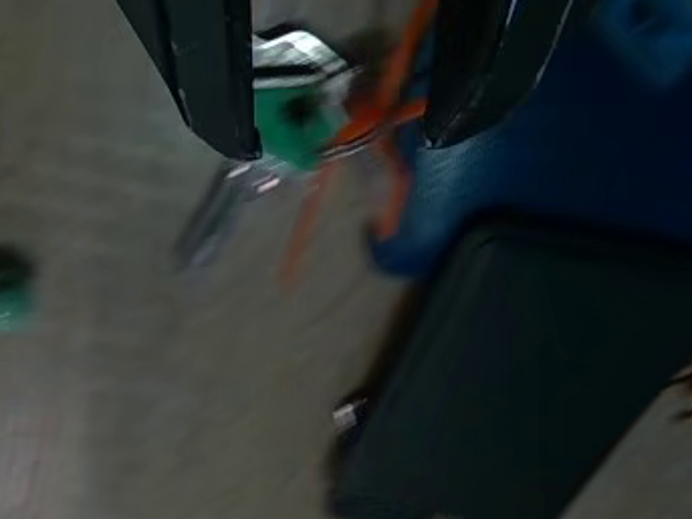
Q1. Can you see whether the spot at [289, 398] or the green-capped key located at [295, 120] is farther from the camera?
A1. the spot at [289, 398]

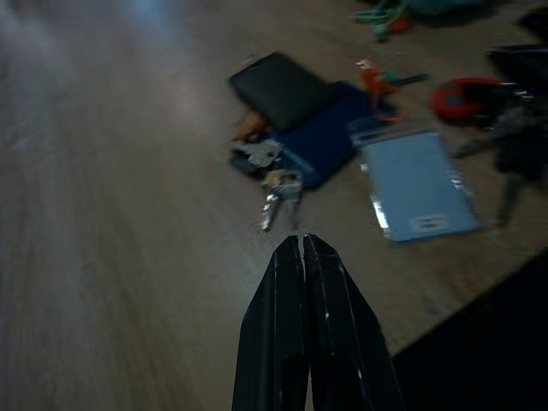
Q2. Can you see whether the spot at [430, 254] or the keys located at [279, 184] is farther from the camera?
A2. the keys located at [279, 184]

